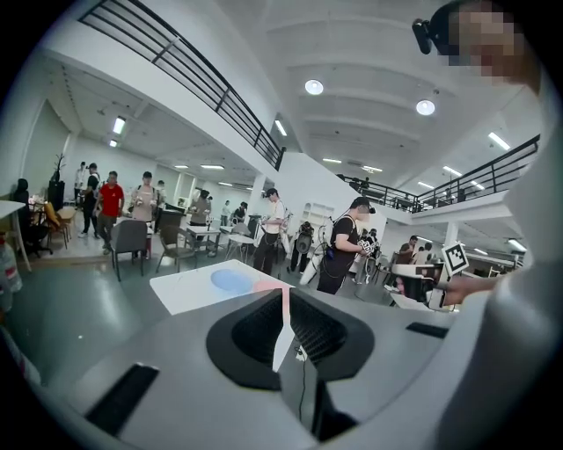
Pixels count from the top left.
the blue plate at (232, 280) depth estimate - 77.1 centimetres.
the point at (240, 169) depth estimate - 475.4 centimetres.
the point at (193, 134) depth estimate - 256.7 centimetres.
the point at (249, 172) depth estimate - 486.4 centimetres.
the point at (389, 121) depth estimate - 349.8 centimetres.
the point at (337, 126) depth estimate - 499.5 centimetres.
